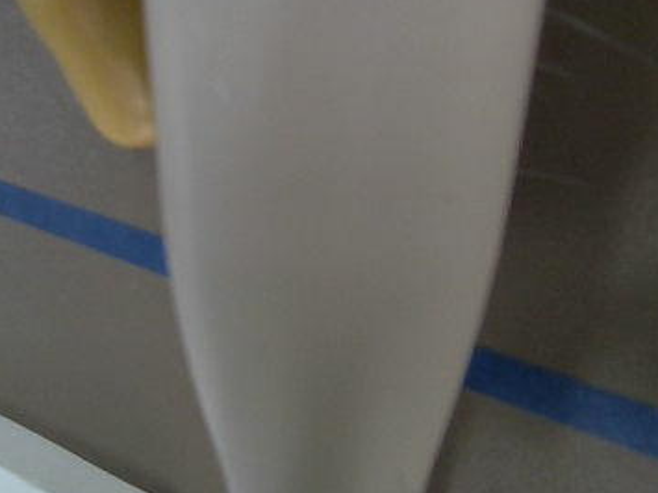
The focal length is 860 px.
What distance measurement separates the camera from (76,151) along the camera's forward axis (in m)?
0.174

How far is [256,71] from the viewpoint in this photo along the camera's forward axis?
0.302 feet

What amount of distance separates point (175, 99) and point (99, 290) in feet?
0.339

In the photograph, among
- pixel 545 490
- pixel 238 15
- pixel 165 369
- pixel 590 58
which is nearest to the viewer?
pixel 238 15

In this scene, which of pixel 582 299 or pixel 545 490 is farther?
pixel 545 490

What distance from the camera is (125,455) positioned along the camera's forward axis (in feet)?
0.730

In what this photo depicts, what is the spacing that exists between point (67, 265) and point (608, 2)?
0.131 m

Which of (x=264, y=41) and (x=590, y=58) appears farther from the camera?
(x=590, y=58)

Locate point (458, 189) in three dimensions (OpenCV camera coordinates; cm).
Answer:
(1.5, -0.7, 10.3)

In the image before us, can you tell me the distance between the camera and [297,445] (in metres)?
0.114

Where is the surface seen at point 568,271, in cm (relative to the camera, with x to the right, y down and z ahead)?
(3.6, 0.4, 13.7)

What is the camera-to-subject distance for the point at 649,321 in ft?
0.443

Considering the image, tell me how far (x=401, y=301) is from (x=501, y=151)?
0.022 m

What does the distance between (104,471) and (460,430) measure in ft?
0.365

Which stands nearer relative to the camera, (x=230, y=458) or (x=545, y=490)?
(x=230, y=458)

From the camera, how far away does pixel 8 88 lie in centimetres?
17.4

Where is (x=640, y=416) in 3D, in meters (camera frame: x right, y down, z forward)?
(0.050, 0.027, 0.144)

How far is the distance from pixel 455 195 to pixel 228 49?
32 mm

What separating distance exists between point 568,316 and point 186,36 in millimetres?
79

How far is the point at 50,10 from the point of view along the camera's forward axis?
12.1 centimetres

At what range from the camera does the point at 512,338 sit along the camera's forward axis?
0.148 m

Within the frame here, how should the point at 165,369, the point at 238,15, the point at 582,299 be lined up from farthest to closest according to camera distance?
the point at 165,369 > the point at 582,299 > the point at 238,15

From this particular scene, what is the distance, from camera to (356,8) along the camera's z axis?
8.9 cm
